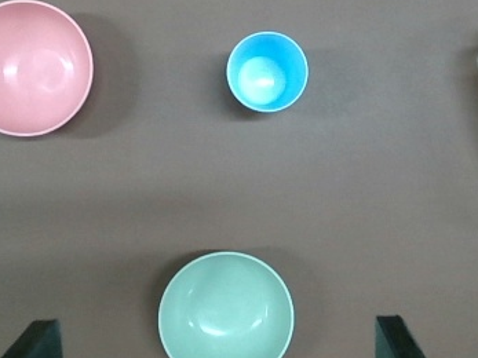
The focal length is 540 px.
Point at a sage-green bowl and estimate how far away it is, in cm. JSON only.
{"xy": [226, 318], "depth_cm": 57.2}
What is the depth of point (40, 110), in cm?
55.5
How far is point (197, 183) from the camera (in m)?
0.579
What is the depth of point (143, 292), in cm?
57.6
